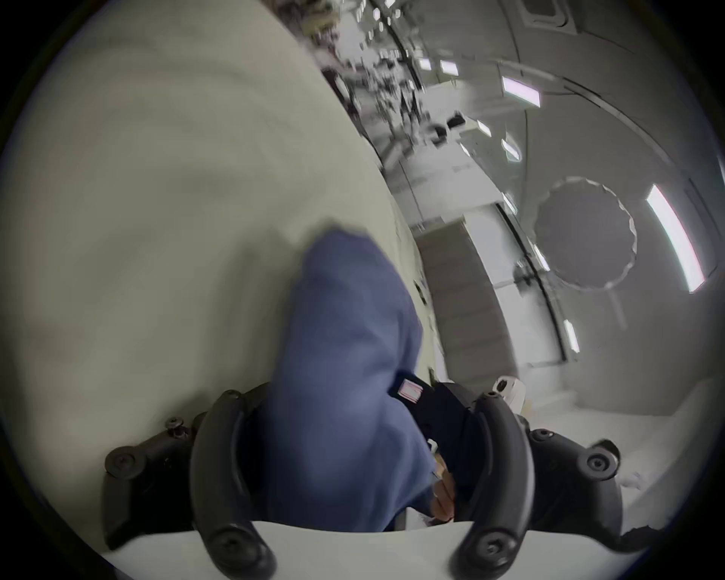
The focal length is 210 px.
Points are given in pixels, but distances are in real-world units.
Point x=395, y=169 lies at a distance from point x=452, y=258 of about 3.21 meters.
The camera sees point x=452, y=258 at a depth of 1.13 meters.
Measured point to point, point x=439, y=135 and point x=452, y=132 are 0.25 meters apart.
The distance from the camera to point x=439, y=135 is 1.89 meters.
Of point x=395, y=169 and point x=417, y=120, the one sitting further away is point x=395, y=169.
